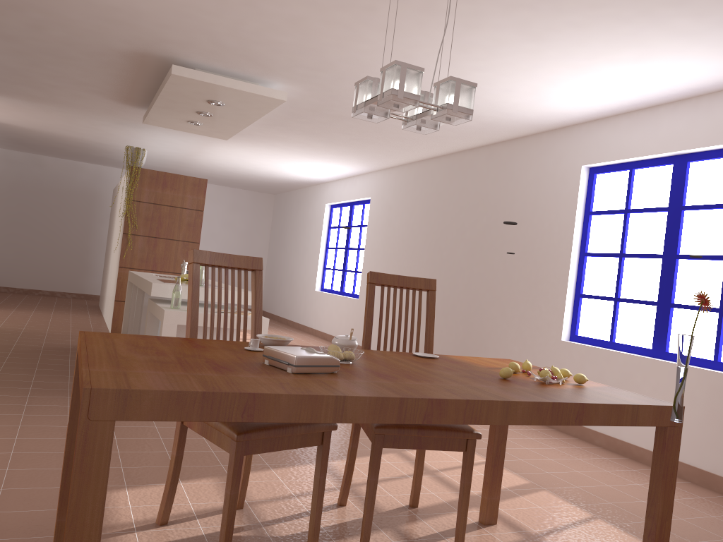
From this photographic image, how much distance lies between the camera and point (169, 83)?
16.2 ft

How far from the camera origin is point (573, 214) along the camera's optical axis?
5.12 metres

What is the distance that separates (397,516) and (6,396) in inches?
107

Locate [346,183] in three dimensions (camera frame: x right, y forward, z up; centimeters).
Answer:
(-23, 958, 134)

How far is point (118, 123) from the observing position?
7.44 metres

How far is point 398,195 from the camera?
26.1ft

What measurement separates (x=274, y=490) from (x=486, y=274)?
372 centimetres

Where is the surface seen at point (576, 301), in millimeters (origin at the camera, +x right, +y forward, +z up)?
(1751, 5100, -250)

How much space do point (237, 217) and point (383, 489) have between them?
10.2 metres

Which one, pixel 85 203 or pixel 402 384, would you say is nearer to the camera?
pixel 402 384

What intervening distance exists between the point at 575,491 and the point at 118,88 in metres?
5.10

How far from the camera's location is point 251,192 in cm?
1278

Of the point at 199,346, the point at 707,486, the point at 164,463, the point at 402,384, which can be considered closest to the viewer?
the point at 402,384

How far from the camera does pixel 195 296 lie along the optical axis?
2417 mm

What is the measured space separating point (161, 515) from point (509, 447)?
259 cm

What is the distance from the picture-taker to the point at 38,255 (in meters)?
11.2

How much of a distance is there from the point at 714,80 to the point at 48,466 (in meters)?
4.28

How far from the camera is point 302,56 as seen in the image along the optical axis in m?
4.33

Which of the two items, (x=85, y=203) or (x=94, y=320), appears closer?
(x=94, y=320)

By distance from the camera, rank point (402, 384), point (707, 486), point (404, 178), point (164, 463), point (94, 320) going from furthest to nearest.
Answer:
point (94, 320), point (404, 178), point (707, 486), point (164, 463), point (402, 384)

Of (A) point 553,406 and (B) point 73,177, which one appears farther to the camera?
(B) point 73,177

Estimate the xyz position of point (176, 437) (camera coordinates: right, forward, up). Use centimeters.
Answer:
(-70, 237, -63)

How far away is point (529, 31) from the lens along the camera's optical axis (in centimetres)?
348
